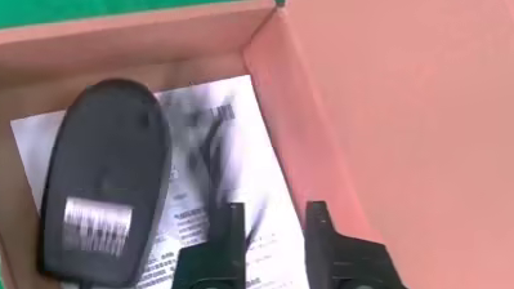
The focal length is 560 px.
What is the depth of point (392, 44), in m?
0.331
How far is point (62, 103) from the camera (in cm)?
29.6
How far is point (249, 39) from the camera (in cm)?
33.7
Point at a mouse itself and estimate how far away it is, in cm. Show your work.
Position in the image: (106, 183)
Edges: (86, 283), (127, 80)
Size in the image = √((127 − 86)² + (283 − 80)²) = 207 px
Actual size ≈ 10.2 cm
Depth = focal length × actual size / size in the image = 560 × 10.2 / 207 = 27.6 cm
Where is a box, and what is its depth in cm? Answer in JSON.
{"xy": [412, 63], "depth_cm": 33.5}
